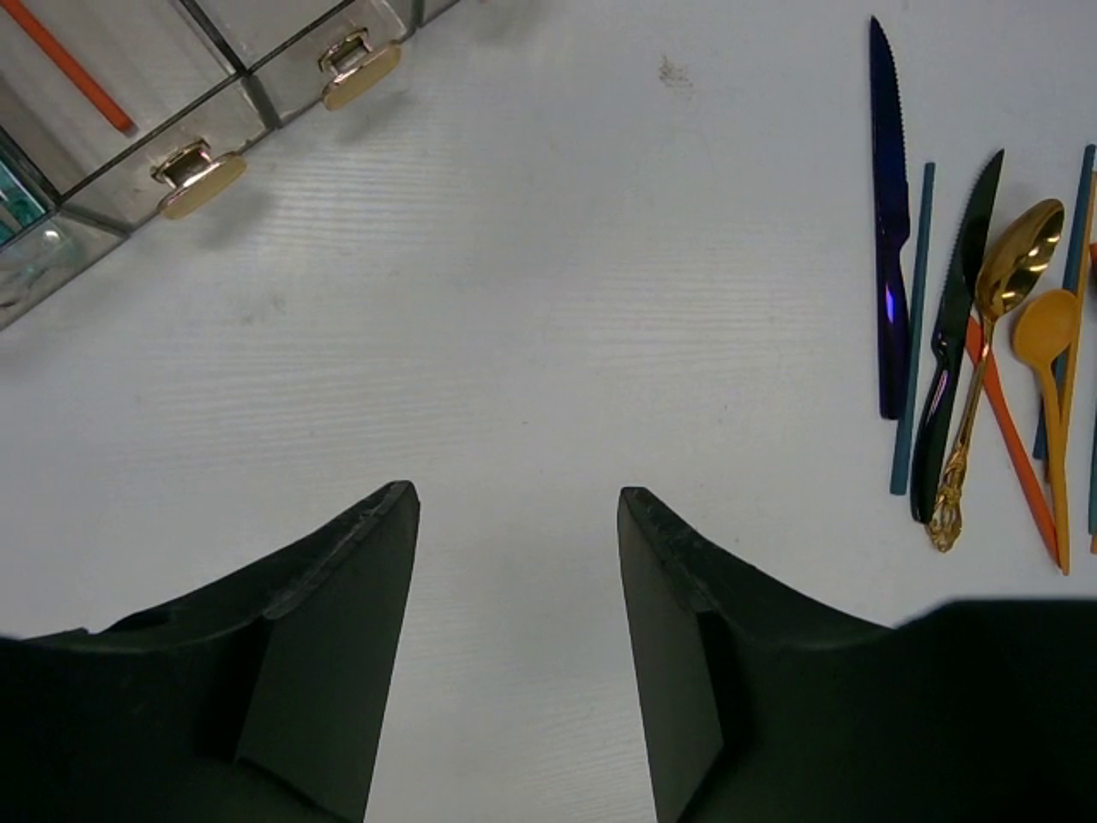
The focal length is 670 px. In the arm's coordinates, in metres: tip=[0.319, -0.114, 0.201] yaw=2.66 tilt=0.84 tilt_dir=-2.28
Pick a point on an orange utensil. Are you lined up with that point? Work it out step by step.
Orange utensil: at (69, 69)
Spot straight below the gripper: (440, 430)
Error right in the image ≈ -0.153 m
Error up in the image ≈ 0.153 m
Image right, in the arm's axes = (cos(yaw), sin(yaw)) = (cos(2.66), sin(2.66)) = (-0.886, 0.463)
Image up, in the arm's axes = (-sin(yaw), cos(yaw)) = (-0.463, -0.886)
Move = error right · image right + error up · image up = -0.153 · (-0.886, 0.463) + 0.153 · (-0.463, -0.886) = (0.065, -0.206) m
Goal = tip + move = (0.319, -0.114) + (0.065, -0.206) = (0.384, -0.320) m
Length of the move = √(0.065² + (-0.206)²) = 0.216 m
Lined up (within 0.02 m)? 0.216 ≥ 0.02, so no
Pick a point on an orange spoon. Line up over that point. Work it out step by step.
Orange spoon: at (1049, 352)
Spot straight below the gripper: (440, 430)
Error right in the image ≈ 0.351 m
Error up in the image ≈ 0.041 m
Image right, in the arm's axes = (cos(yaw), sin(yaw)) = (cos(2.66), sin(2.66)) = (-0.886, 0.463)
Image up, in the arm's axes = (-sin(yaw), cos(yaw)) = (-0.463, -0.886)
Move = error right · image right + error up · image up = 0.351 · (-0.886, 0.463) + 0.041 · (-0.463, -0.886) = (-0.330, 0.126) m
Goal = tip + move = (0.319, -0.114) + (-0.330, 0.126) = (-0.011, 0.012) m
Length of the move = √((-0.330)² + 0.126²) = 0.353 m
Lined up before moving (within 0.02 m)? 0.353 ≥ 0.02, so no
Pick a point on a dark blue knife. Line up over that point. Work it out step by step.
Dark blue knife: at (888, 223)
Spot straight below the gripper: (440, 430)
Error right in the image ≈ 0.241 m
Error up in the image ≈ 0.109 m
Image right, in the arm's axes = (cos(yaw), sin(yaw)) = (cos(2.66), sin(2.66)) = (-0.886, 0.463)
Image up, in the arm's axes = (-sin(yaw), cos(yaw)) = (-0.463, -0.886)
Move = error right · image right + error up · image up = 0.241 · (-0.886, 0.463) + 0.109 · (-0.463, -0.886) = (-0.264, 0.015) m
Goal = tip + move = (0.319, -0.114) + (-0.264, 0.015) = (0.055, -0.099) m
Length of the move = √((-0.264)² + 0.015²) = 0.264 m
Lined up before moving (within 0.02 m)? 0.264 ≥ 0.02, so no
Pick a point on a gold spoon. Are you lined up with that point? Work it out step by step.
Gold spoon: at (1019, 261)
Spot straight below the gripper: (440, 430)
Error right in the image ≈ 0.309 m
Error up in the image ≈ 0.089 m
Image right, in the arm's axes = (cos(yaw), sin(yaw)) = (cos(2.66), sin(2.66)) = (-0.886, 0.463)
Image up, in the arm's axes = (-sin(yaw), cos(yaw)) = (-0.463, -0.886)
Move = error right · image right + error up · image up = 0.309 · (-0.886, 0.463) + 0.089 · (-0.463, -0.886) = (-0.315, 0.064) m
Goal = tip + move = (0.319, -0.114) + (-0.315, 0.064) = (0.004, -0.050) m
Length of the move = √((-0.315)² + 0.064²) = 0.321 m
Lined up (within 0.02 m)? 0.321 ≥ 0.02, so no
